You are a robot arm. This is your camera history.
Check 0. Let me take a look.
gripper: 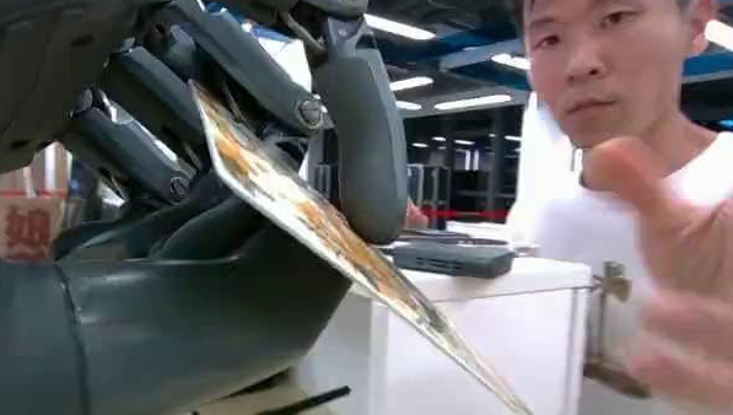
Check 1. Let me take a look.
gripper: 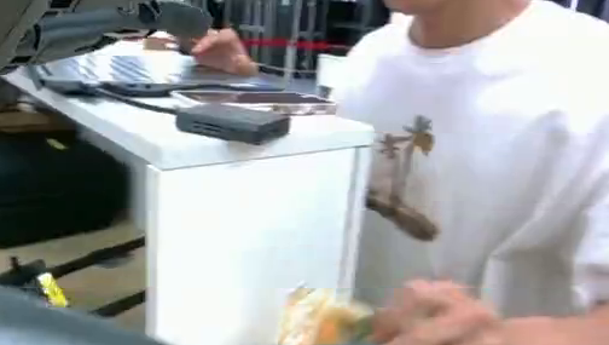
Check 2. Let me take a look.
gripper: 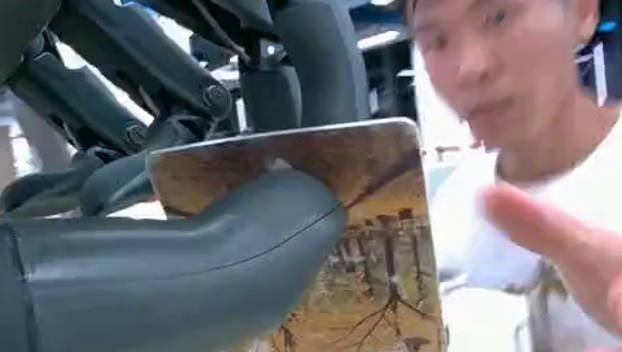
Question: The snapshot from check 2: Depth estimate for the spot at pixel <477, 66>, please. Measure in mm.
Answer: About 521 mm.

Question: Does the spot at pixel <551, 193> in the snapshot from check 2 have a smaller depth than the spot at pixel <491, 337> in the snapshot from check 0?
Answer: No.

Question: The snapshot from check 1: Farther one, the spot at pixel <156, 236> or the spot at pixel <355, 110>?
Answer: The spot at pixel <355, 110>.

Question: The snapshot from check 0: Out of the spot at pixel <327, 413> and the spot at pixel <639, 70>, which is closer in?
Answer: The spot at pixel <639, 70>.

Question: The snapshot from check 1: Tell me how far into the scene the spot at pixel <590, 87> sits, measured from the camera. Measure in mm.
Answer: About 540 mm.

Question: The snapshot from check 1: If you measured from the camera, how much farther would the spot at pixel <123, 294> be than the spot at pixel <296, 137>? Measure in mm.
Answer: About 181 mm.

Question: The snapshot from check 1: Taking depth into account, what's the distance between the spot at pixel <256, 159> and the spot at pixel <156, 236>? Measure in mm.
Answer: About 92 mm.

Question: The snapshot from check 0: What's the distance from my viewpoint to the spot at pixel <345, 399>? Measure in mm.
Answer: About 617 mm.

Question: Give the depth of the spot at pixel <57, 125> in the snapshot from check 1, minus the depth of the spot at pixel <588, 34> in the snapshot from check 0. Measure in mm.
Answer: 426 mm.

